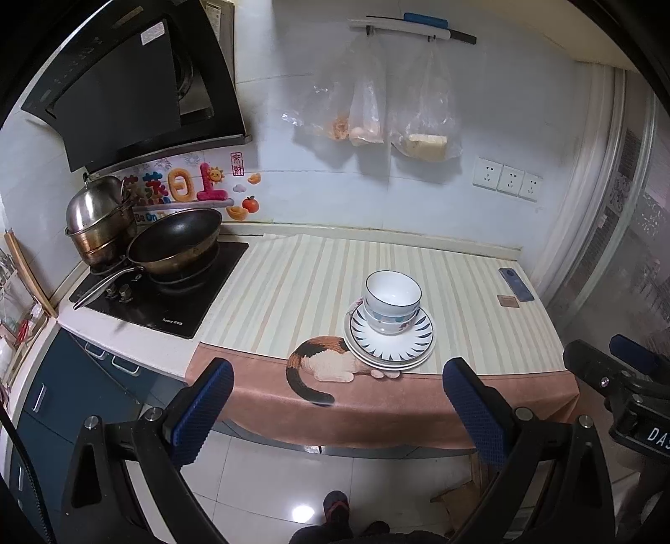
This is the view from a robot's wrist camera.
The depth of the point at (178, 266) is 542 millimetres.
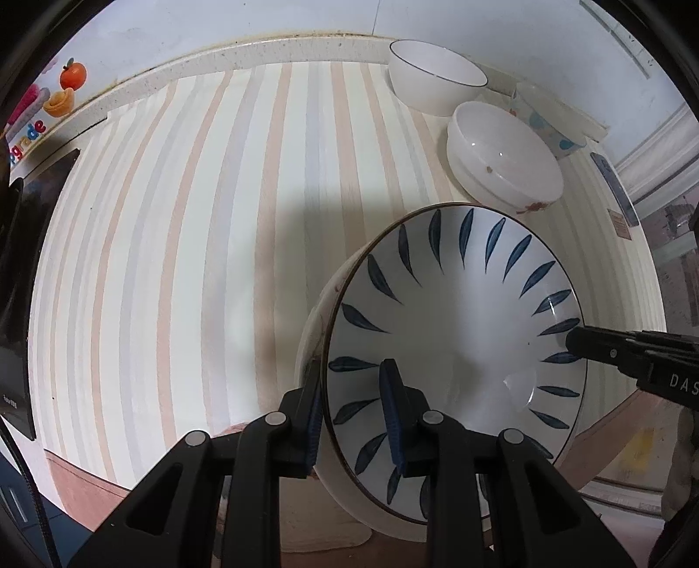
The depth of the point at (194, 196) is 180 millimetres.
